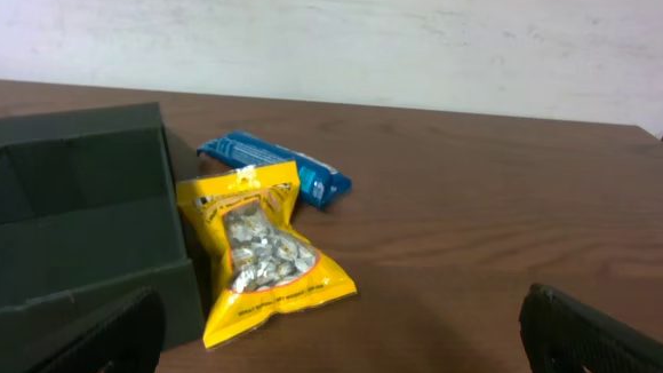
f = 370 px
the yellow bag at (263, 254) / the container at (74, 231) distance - 19 centimeters.
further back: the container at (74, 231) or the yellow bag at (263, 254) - The container.
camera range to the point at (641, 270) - 34 centimeters.
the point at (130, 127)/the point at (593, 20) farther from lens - The point at (593, 20).
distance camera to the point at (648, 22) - 52 centimeters.
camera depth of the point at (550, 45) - 55 centimeters.
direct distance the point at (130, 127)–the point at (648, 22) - 70 centimeters.
